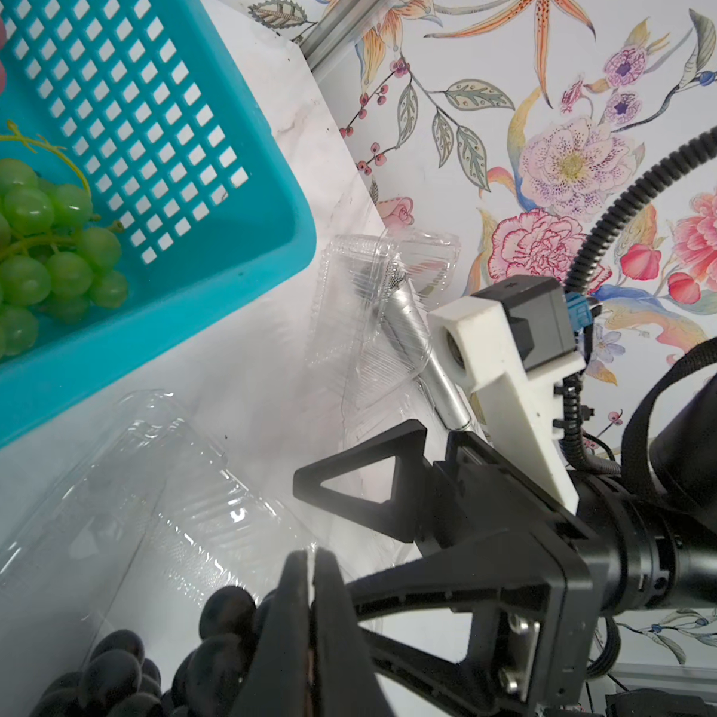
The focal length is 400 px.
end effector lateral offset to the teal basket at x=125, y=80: 92 mm to the left
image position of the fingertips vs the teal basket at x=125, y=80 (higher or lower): Lower
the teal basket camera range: 196 mm
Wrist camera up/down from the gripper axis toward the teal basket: Up
